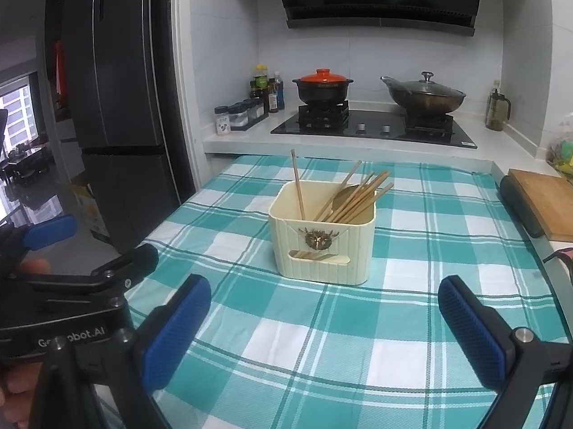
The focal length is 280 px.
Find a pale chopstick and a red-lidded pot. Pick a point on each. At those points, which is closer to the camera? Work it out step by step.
Pale chopstick: pixel (299, 194), depth: about 49.4 cm
Red-lidded pot: pixel (324, 89), depth: about 102.2 cm
Depths: 49.4 < 102.2
Closer to the camera: pale chopstick
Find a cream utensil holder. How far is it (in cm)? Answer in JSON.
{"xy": [339, 251], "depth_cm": 40.6}
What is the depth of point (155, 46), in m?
0.75
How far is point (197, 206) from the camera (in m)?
0.66
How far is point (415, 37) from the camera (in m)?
1.12
